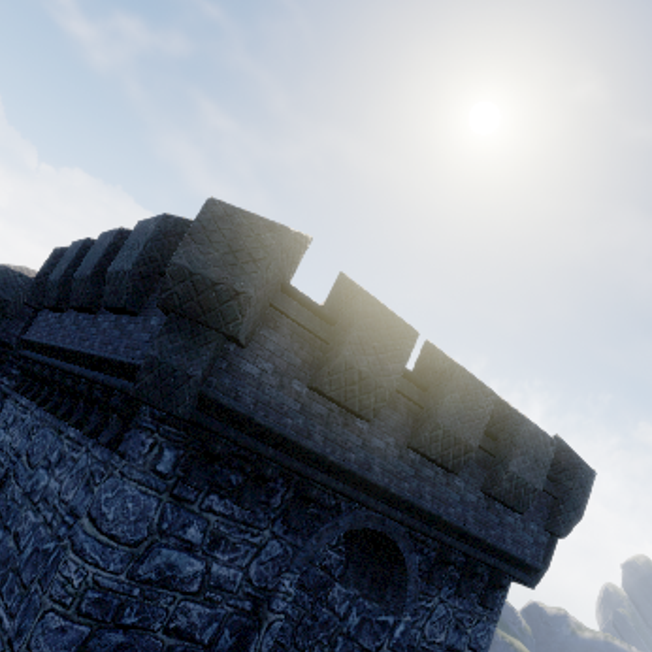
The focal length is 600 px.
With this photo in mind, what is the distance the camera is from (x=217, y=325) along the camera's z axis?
8855mm

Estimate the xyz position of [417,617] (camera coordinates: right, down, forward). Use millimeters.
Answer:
(1922, 6049, 12214)

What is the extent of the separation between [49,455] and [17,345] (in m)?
6.29

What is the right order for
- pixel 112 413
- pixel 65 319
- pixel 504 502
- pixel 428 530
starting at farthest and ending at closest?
pixel 65 319 → pixel 504 502 → pixel 428 530 → pixel 112 413

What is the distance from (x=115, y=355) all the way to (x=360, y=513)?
518 centimetres

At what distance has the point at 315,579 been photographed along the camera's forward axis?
1644 centimetres

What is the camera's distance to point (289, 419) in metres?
9.79

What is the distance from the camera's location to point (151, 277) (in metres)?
10.8

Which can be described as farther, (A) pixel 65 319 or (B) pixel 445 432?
(A) pixel 65 319

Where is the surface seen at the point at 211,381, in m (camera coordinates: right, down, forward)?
(-1.63, 0.84, 9.02)

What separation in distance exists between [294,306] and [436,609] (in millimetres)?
7464

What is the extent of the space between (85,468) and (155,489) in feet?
5.87

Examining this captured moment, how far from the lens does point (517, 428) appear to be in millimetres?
12604

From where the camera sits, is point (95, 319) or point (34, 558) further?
point (95, 319)

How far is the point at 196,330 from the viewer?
29.4 ft

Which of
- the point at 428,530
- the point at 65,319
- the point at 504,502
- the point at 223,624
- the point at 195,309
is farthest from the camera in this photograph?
the point at 65,319

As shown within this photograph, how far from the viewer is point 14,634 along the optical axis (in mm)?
8890

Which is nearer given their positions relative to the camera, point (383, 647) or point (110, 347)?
point (110, 347)

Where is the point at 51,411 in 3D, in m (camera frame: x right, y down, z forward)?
(-5.54, 1.79, 12.91)

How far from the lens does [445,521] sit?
11863 mm

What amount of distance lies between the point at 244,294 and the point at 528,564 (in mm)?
9612

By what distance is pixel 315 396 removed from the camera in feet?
33.0

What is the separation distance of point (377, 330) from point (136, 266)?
427 cm
